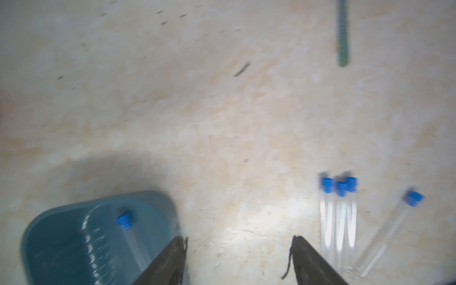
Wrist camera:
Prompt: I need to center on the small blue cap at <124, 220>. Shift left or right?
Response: From what I can see, left.

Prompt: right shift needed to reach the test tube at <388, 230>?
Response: Yes

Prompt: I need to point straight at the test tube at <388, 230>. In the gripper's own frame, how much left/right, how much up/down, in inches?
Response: The sideways and vertical offset from the gripper's axis to the test tube at <388, 230> is 10 in to the right and 6 in down.

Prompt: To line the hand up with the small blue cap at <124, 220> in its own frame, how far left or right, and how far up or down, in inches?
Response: Move 6 in to the left and 4 in down.

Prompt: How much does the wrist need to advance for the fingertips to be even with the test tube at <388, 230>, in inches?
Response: The test tube at <388, 230> is 5 in ahead.

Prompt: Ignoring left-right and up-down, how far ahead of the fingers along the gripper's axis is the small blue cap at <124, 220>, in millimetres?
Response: About 97 mm, forward only.

